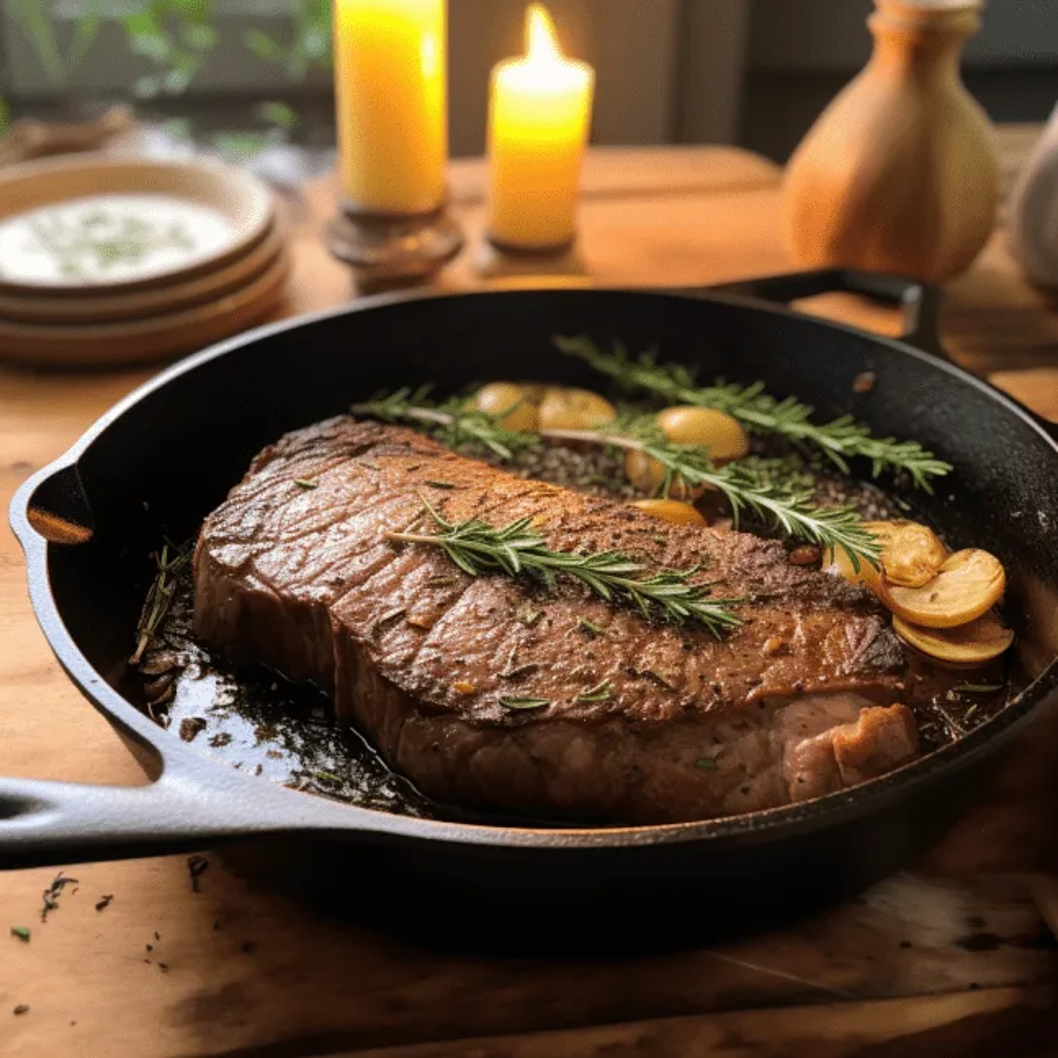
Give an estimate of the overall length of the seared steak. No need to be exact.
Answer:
206 millimetres.
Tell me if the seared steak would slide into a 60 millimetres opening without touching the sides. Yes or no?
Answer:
No.
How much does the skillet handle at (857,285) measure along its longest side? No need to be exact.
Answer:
83 millimetres.
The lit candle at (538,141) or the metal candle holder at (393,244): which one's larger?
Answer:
The lit candle.
